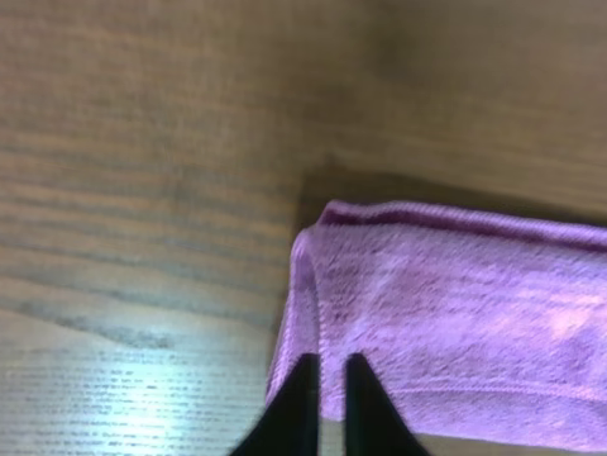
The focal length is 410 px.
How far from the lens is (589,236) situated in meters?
0.207

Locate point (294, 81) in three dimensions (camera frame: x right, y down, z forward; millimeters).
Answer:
(-4, -69, 194)

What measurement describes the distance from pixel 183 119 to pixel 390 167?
100 mm

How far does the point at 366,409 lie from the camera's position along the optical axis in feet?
0.217

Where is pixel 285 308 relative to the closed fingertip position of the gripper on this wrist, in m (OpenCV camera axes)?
(-0.014, 0.005, 0.104)

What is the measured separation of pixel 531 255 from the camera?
0.655 ft

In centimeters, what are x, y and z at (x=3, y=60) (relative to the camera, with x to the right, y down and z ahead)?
(-12.7, -7.1, 18.1)

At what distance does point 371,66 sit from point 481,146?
6.9cm

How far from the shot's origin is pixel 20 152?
18.3 centimetres

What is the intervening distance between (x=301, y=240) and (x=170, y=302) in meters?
0.067

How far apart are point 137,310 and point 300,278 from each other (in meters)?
0.076

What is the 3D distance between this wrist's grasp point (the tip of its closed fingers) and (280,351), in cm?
10.9

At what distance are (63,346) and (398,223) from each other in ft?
0.537

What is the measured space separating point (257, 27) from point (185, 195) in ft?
0.278

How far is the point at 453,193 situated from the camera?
0.674 ft

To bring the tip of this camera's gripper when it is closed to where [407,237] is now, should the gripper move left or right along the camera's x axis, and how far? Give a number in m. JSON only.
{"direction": "right", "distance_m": 0.045}

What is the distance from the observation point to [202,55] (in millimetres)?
189

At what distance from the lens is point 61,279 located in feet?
0.616

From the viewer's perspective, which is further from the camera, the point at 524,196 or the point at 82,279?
the point at 524,196

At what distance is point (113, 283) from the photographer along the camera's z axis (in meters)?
0.190

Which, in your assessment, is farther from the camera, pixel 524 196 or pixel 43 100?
pixel 524 196

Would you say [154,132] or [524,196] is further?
[524,196]

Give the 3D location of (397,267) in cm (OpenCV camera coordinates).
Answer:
(4.5, 1.9, 19.3)

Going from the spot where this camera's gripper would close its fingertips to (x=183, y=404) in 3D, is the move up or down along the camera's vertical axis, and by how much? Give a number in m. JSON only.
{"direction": "down", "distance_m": 0.049}

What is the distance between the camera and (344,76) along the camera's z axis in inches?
7.74
